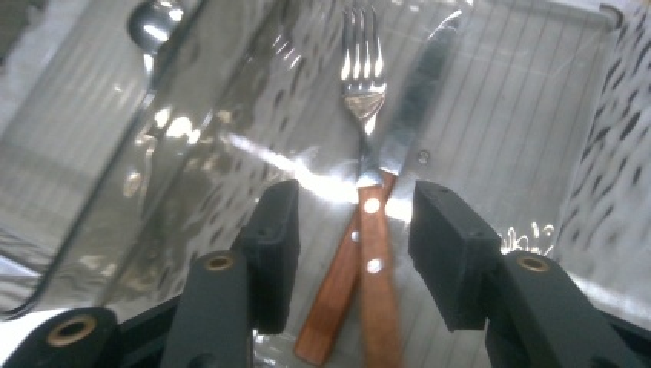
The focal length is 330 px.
What's the camera's distance to the surface at 71,108 (mm)? Answer in JSON.
Answer:
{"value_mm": 215}
Which is the more distant of the surface at 346,258 and the wooden-handled fork at pixel 361,78? Answer in JSON.
Answer:
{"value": "wooden-handled fork at pixel 361,78"}
Determine the distance from the wooden-handled fork at pixel 361,78 to the surface at 585,226. Measure in mm. Answer in JSON.
Answer:
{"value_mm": 136}
The surface at 585,226 or the surface at 295,152: which one is nearer the camera? Answer in JSON.
Answer:
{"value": "surface at 585,226"}
Distance of the surface at 189,146 from the lens (mm)? Answer in JSON.
Answer:
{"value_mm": 199}
does the surface at 610,74 exceed 78 millimetres in distance from the camera
Answer in JSON.
Answer:
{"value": true}
What depth does the camera see the surface at 496,48 at (mm)? Answer in JSON.
Answer:
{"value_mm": 199}
